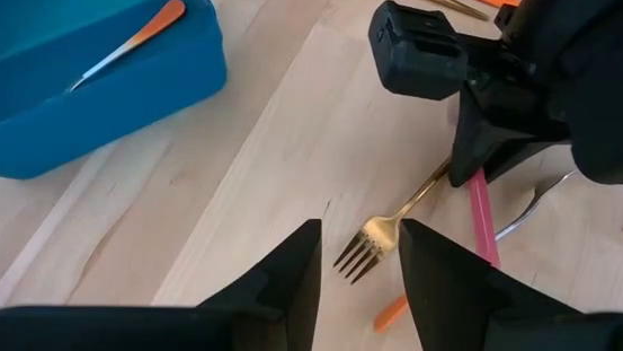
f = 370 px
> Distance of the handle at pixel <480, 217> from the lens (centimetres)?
22.0 centimetres.
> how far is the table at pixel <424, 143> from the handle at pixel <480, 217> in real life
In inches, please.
2.6 inches.
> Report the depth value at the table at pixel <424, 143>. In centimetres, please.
25.9 centimetres.
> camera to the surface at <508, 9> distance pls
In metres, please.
0.184 metres.
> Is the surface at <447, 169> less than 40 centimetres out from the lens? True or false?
True.
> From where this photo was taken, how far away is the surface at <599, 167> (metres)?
0.131 metres.
